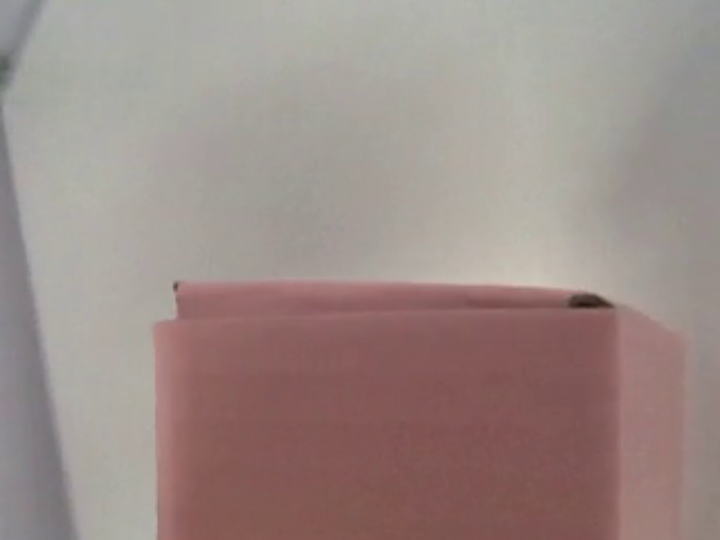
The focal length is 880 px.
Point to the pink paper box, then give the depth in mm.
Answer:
(394, 529), 69 mm

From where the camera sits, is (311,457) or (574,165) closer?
(311,457)

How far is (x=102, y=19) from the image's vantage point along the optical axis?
1.862 feet

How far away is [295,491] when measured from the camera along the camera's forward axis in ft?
0.233

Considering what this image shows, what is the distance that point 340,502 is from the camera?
7.0cm

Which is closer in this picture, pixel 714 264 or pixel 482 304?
pixel 482 304

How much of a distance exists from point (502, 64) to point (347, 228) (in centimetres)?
10.4

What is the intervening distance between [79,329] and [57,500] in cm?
18.3

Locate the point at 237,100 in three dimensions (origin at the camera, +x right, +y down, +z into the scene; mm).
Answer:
(-57, -79, 422)

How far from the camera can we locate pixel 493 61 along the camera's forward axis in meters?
0.273

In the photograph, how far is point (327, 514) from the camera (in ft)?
0.231

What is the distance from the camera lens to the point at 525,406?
0.221 ft

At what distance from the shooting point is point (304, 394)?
0.071 metres

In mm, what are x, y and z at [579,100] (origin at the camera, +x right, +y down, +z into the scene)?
(61, -46, 246)

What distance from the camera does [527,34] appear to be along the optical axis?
10.26 inches

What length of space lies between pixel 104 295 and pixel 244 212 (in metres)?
0.233

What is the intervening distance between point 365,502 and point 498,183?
21.6 cm

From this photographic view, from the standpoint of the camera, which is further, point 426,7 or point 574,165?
point 426,7
